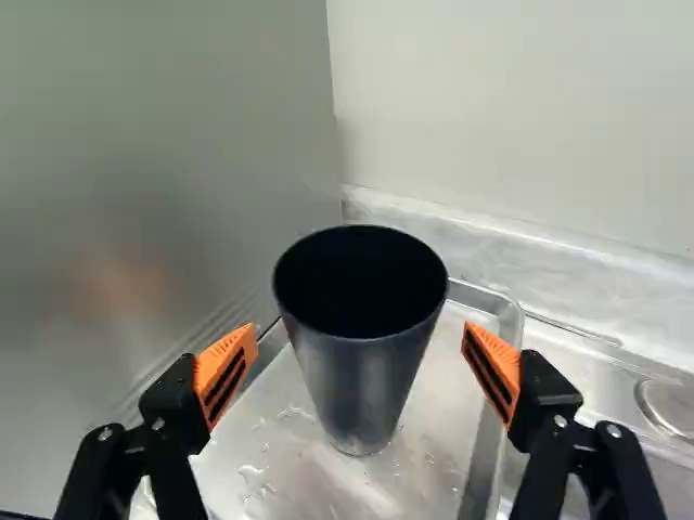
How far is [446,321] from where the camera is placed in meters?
0.316

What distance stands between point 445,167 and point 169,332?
1.040 feet

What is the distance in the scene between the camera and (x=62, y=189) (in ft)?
0.371

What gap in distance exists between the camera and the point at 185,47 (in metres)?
0.137

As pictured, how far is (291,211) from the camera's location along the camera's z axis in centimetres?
25.5

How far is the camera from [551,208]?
28.1cm

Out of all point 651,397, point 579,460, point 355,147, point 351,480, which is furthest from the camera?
point 355,147

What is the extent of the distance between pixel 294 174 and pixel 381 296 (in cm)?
14.6

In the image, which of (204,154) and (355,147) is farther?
(355,147)

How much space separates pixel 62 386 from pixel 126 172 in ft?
0.391

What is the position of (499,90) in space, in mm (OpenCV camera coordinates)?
(136, -172, 244)

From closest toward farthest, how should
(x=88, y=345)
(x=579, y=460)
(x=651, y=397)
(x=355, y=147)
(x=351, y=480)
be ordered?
(x=579, y=460), (x=88, y=345), (x=351, y=480), (x=651, y=397), (x=355, y=147)

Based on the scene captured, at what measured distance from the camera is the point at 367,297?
0.185m

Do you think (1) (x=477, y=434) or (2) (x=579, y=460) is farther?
(1) (x=477, y=434)

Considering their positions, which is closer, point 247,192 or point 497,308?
point 247,192

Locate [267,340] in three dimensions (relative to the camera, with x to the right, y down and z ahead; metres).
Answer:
(-0.098, 0.077, 0.284)

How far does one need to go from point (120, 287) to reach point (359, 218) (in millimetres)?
285

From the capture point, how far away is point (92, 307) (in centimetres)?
13.7

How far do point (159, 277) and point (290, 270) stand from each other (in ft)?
0.288

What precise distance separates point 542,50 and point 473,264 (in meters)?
0.216

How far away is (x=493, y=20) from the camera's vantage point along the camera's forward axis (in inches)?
8.52

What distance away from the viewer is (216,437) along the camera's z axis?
0.226 meters

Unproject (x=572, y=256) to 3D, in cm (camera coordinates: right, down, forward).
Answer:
(22.9, -1.6, 27.3)
